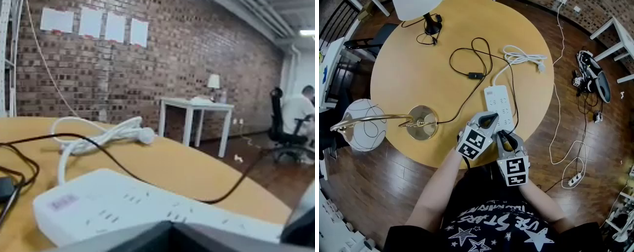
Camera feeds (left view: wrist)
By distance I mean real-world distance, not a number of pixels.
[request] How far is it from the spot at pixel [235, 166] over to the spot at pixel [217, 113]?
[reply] Roughly 102 centimetres
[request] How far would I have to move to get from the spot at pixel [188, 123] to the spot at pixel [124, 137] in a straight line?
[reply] Roughly 143 centimetres
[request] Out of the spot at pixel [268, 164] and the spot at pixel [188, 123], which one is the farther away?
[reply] The spot at pixel [268, 164]
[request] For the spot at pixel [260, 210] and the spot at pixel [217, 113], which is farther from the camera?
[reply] The spot at pixel [217, 113]
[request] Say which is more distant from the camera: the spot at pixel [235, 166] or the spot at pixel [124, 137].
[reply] The spot at pixel [235, 166]
